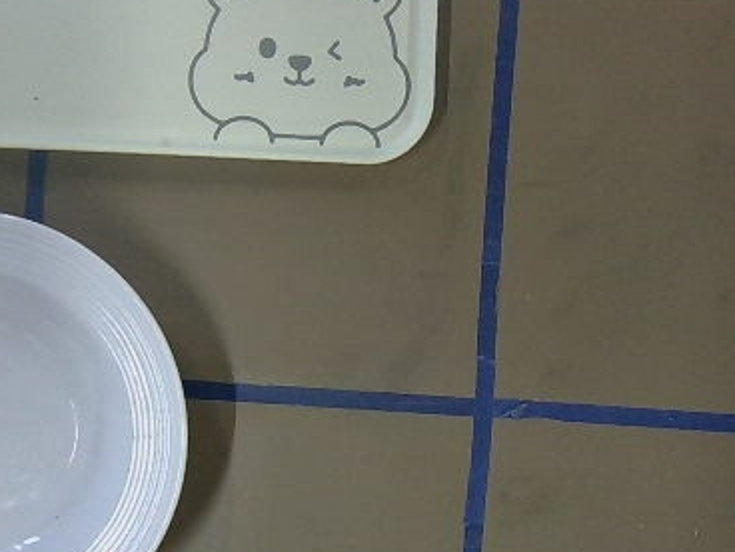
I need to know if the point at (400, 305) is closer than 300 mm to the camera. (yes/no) no
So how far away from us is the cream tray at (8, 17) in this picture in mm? 513 mm
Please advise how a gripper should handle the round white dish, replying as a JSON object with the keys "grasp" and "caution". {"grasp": "Pinch the outer rim and keep the dish level while lifting.", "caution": "Apply moderate force and set it down gently, as it may be breakable or slippery."}
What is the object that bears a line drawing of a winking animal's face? A cream tray
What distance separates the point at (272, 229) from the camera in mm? 502 mm
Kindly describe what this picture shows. The picture shows part of a cream tray with a cartoon animal on it and part of a round white dish, both on a brown surface marked with crossing blue lines.
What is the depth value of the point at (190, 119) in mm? 505 mm
